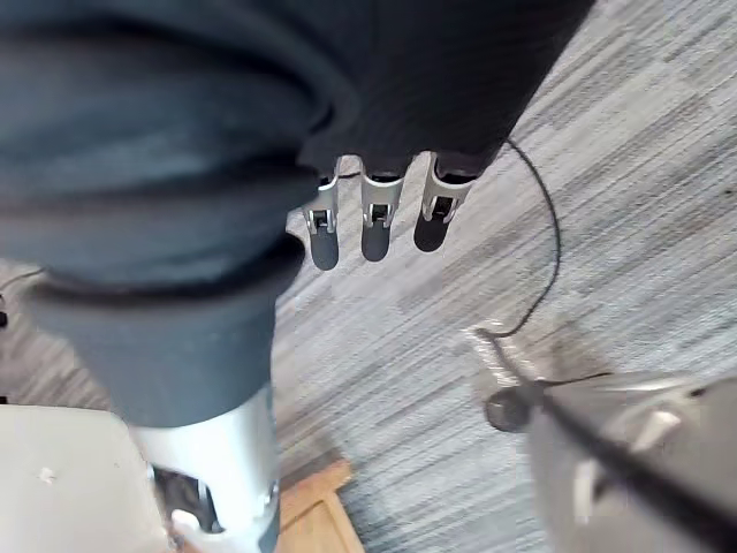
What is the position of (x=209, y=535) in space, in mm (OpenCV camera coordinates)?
(-34, 56, 78)

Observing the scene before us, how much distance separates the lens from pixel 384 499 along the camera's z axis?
24.04 inches

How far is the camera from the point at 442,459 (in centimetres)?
57.1

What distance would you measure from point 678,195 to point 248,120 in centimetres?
62.1

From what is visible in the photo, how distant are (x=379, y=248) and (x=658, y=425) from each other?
160mm

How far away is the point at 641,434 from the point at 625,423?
0.052ft

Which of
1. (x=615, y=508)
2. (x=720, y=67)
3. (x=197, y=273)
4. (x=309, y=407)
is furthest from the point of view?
(x=309, y=407)

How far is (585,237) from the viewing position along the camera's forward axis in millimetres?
508

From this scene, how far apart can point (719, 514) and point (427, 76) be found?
6.56 inches

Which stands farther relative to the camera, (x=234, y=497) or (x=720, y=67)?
(x=720, y=67)

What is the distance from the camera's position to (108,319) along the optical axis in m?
0.05

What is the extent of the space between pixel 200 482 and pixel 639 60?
28.25 inches

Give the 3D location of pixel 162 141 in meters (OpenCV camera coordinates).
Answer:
(-0.023, -0.017, 0.040)

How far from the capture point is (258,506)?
0.08 m

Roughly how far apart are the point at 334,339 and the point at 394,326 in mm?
130

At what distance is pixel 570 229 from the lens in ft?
1.70

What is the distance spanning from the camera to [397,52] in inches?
1.81

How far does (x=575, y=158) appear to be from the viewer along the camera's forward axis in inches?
20.61

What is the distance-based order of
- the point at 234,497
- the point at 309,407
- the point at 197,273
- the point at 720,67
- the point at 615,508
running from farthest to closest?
the point at 309,407 > the point at 720,67 > the point at 615,508 > the point at 234,497 > the point at 197,273

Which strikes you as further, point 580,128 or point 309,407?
point 309,407

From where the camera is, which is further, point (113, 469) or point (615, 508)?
point (113, 469)

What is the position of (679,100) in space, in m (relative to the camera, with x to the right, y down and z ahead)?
(0.445, -0.261, 0.468)

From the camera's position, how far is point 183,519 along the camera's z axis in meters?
0.08
